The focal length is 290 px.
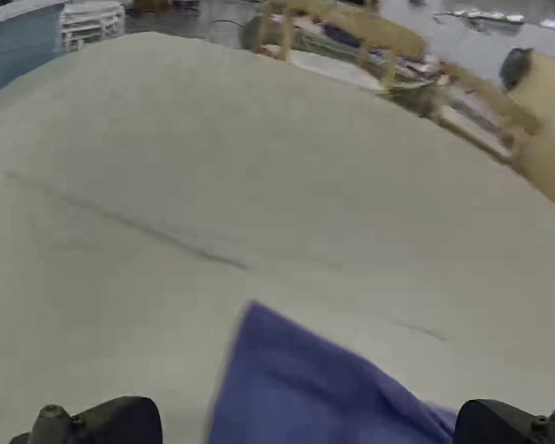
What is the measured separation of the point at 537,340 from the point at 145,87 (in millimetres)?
696

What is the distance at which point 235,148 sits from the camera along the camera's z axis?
34.8cm

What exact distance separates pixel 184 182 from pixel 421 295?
26.2cm

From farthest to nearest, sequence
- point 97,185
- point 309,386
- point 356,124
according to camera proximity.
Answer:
point 356,124 > point 97,185 > point 309,386

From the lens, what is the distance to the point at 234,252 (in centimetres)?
23.6

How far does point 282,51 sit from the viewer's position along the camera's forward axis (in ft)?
2.75

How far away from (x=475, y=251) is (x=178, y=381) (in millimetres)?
388

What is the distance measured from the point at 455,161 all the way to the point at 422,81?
129.7 centimetres

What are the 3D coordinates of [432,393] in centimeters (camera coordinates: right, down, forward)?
(12.3, 13.6, 17.8)

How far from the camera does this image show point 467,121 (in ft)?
4.26

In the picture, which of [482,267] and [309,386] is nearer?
[309,386]

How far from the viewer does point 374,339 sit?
206 mm

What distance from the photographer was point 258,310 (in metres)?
0.20

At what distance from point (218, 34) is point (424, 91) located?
1.25 metres

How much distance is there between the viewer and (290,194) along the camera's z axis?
1.015 feet

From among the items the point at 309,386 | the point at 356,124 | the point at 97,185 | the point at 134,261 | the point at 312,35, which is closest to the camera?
the point at 309,386

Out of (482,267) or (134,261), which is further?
(482,267)

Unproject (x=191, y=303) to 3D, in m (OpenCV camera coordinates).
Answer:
(-0.062, 0.057, 0.195)

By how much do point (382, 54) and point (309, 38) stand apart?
0.47 m

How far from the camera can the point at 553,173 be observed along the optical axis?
140.0 centimetres

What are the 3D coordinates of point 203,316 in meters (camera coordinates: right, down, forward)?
(-0.053, 0.065, 0.190)

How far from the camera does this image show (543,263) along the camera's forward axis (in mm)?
391
